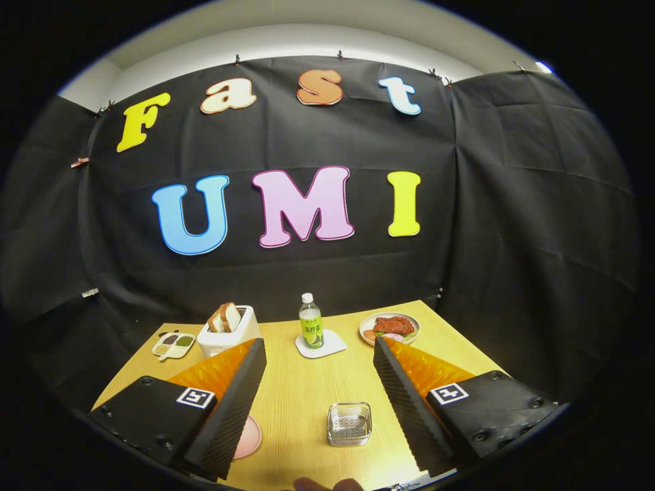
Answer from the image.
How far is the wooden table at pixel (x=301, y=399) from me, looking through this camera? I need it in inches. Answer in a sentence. The wooden table at pixel (x=301, y=399) has a depth from the camera of 16.0 inches.
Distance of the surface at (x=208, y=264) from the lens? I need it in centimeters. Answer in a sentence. In this image, the depth of the surface at (x=208, y=264) is roughly 80.1 centimeters.
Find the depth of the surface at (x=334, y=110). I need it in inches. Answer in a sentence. Measured from the camera, the surface at (x=334, y=110) is 29.9 inches away.
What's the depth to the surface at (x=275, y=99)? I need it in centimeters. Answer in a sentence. In this image, the depth of the surface at (x=275, y=99) is roughly 71.3 centimeters.
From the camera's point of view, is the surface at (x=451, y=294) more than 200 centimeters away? No
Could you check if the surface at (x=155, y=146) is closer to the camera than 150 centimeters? Yes
